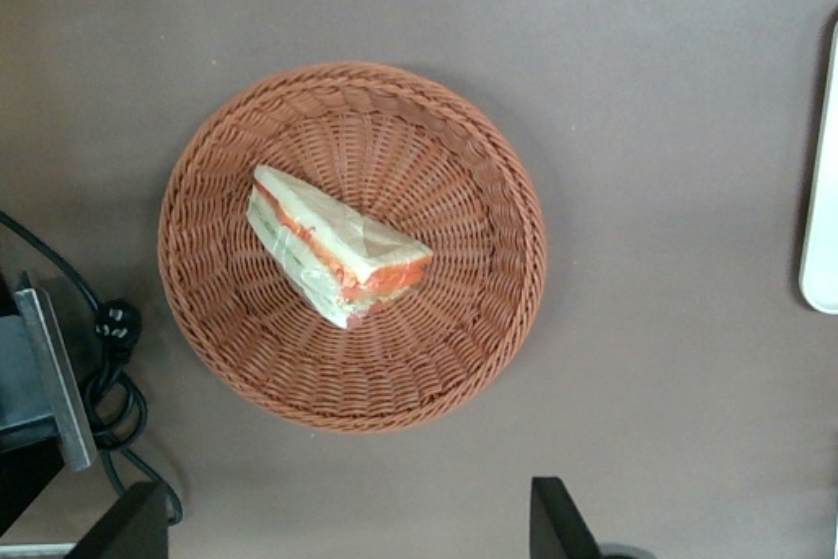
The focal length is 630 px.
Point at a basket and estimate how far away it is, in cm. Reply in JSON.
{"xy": [468, 134], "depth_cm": 45.7}
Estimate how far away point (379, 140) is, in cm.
49.4
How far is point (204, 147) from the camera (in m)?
0.454
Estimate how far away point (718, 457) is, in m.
0.595
